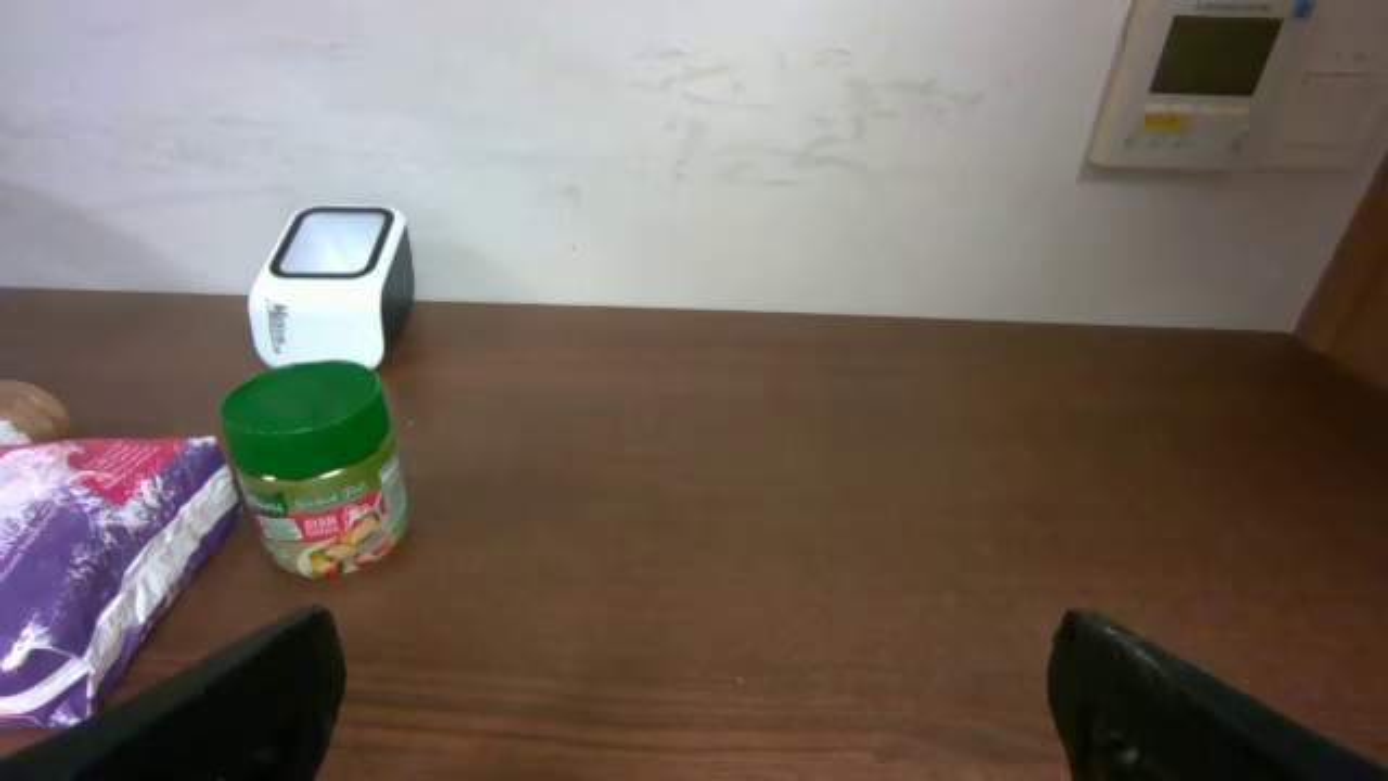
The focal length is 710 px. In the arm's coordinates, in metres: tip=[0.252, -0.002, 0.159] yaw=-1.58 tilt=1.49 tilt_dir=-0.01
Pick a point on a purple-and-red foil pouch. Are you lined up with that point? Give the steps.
Purple-and-red foil pouch: pixel (98, 552)
Where the gripper would land if it went straight down: below the picture
Offset right in the picture ≈ -0.228 m
Offset up in the picture ≈ 0.140 m
Picture right, in the arm's axes = (cos(yaw), sin(yaw)) = (cos(-1.58), sin(-1.58)) = (-0.009, -1.000)
Picture up, in the arm's axes = (-sin(yaw), cos(yaw)) = (1.000, -0.009)
Move = offset right · picture right + offset up · picture up = -0.228 · (-0.009, -1.000) + 0.140 · (1.000, -0.009) = (0.142, 0.227) m
New position = tip + move = (0.252, -0.002) + (0.142, 0.227) = (0.394, 0.225) m
Length of the move = √(0.142² + 0.227²) = 0.268 m
Lined up (within 0.02 m)? 0.268 ≥ 0.02, so no
